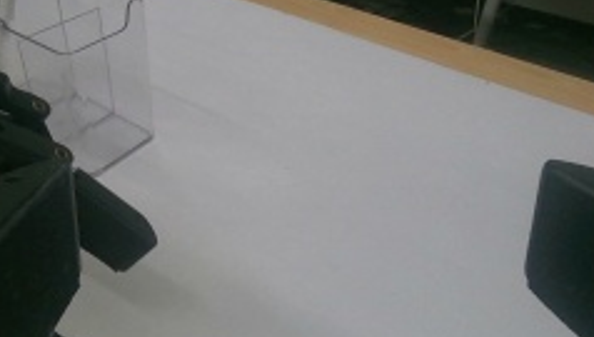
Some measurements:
Tell me the distance from the viewpoint to the point at <522, 156>.
A) 39 cm
B) 56 cm
C) 82 cm
A
When you look at this photo, can you tell me which of the two, the point at <208, 8> or the point at <228, 248>, is positioned farther away from the camera that took it?
A) the point at <208, 8>
B) the point at <228, 248>
A
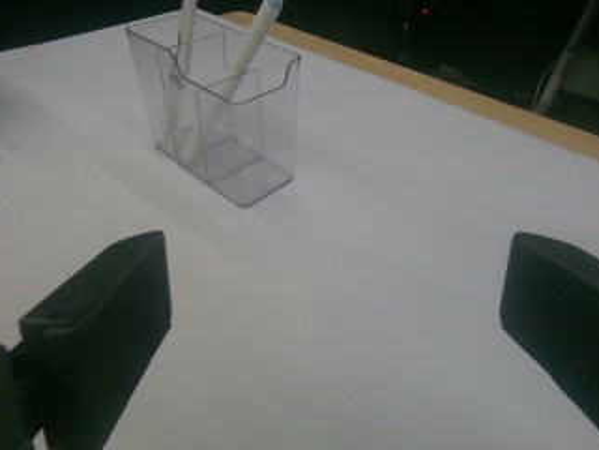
Tell me the distance from the viewpoint to the point at <506, 214>.
A) 148 cm
B) 54 cm
C) 89 cm
D) 32 cm
D
When you look at this photo, can you tell me which of the two, the point at <575, 199> or the point at <377, 117>, is positioned farther away from the camera that took it?
A) the point at <377, 117>
B) the point at <575, 199>
A
